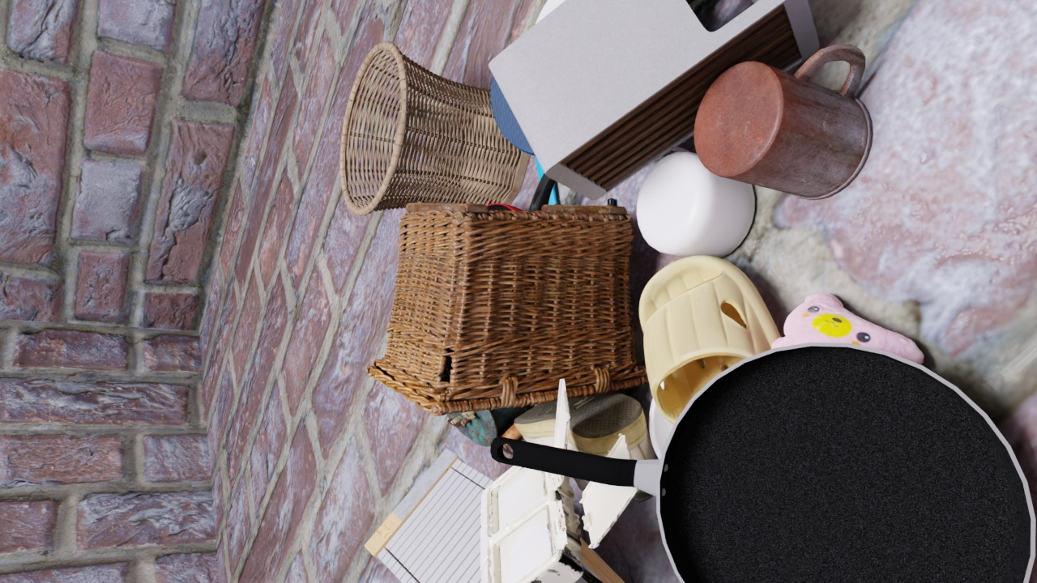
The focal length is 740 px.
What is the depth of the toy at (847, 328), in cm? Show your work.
Edge pixels: (771, 345), (924, 360)
True span across the view ≈ 11.3 cm
Span in the image = √((924 − 771)² + (360 − 345)²) = 154 px
Depth = focal length × true span / span in the image = 740 × 11.3 / 154 = 54.3 cm
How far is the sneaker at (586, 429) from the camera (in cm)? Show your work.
Edge pixels: (514, 419), (649, 436)
True span across the view ≈ 14.2 cm
Span in the image = √((649 − 514)² + (436 − 419)²) = 136 px
Depth = focal length × true span / span in the image = 740 × 14.2 / 136 = 77.3 cm
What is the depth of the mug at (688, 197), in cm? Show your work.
Edge pixels: (636, 204), (756, 204)
True span across the view ≈ 11.1 cm
Span in the image = 756 − 636 = 120 px
Depth = focal length × true span / span in the image = 740 × 11.1 / 120 = 68.5 cm
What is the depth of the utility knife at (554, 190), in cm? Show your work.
Edge pixels: (536, 156), (553, 205)
True span across the view ≈ 6.6 cm
Span in the image = √((553 − 536)² + (205 − 156)²) = 52 px
Depth = focal length × true span / span in the image = 740 × 6.6 / 52 = 93.9 cm
